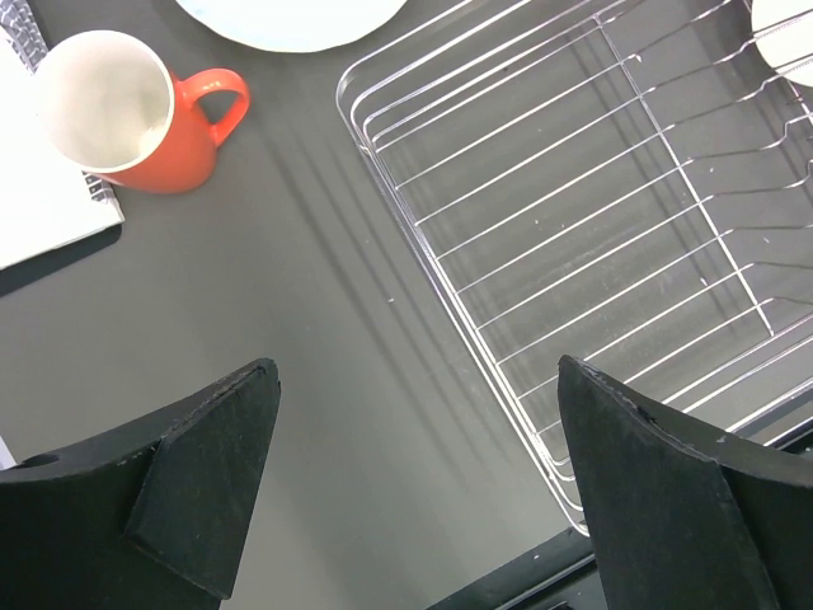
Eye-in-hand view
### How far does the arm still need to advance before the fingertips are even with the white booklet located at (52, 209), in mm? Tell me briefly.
Roughly 212 millimeters ahead of the tips.

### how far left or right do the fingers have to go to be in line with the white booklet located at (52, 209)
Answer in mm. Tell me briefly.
Roughly 277 millimeters left for the white booklet located at (52, 209).

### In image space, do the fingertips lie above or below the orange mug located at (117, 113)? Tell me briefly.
The fingertips appear below the orange mug located at (117, 113) in the image.

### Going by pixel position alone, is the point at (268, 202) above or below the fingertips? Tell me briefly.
In the photo, the point at (268, 202) is above the fingertips.

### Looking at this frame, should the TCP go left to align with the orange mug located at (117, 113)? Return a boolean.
True

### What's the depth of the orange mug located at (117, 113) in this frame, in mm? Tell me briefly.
That's 345 millimeters.

